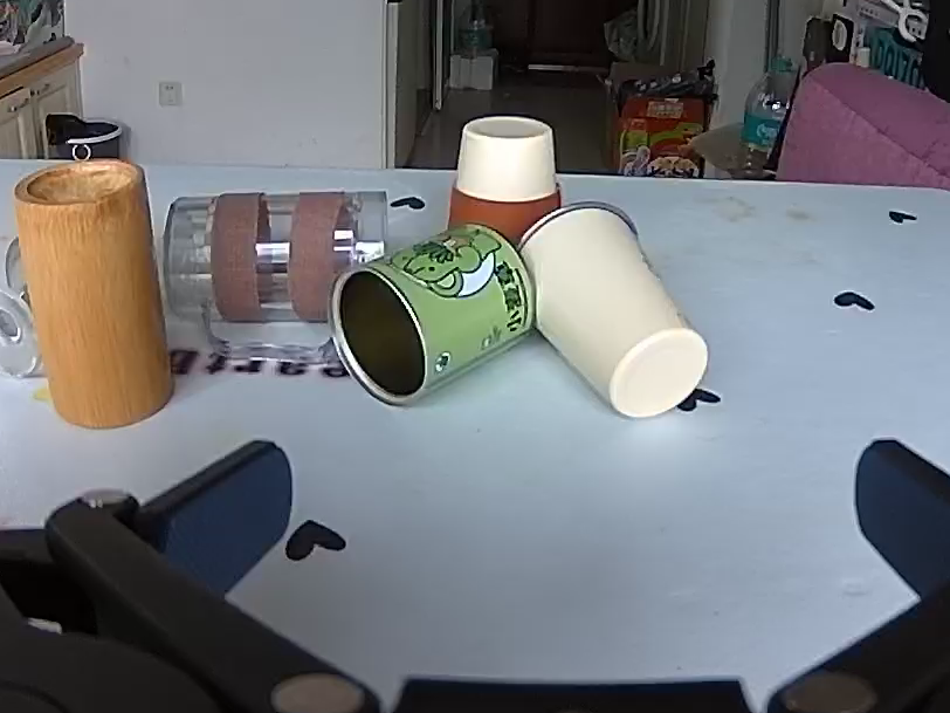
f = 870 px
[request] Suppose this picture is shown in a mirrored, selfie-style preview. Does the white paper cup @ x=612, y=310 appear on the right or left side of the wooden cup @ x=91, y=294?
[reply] left
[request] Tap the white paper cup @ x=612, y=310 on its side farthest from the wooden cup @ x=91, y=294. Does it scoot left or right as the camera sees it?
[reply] left
